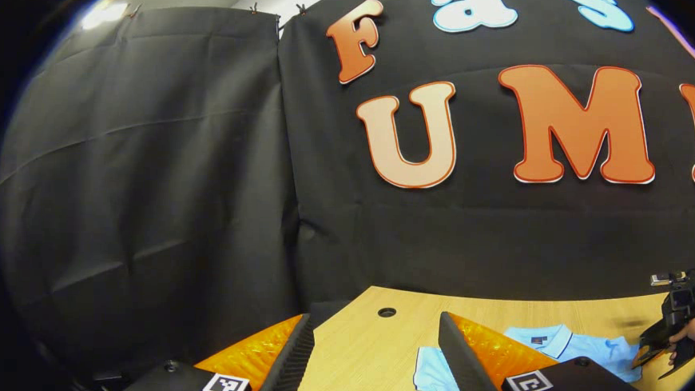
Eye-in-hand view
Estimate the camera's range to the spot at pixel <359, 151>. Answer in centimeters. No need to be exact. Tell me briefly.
Somewhere near 80 centimeters.

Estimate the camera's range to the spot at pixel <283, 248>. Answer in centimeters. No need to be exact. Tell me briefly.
Somewhere near 85 centimeters.

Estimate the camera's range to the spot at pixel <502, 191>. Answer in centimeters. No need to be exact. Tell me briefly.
Somewhere near 54 centimeters.

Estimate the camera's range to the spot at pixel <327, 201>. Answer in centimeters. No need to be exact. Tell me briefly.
Somewhere near 86 centimeters.

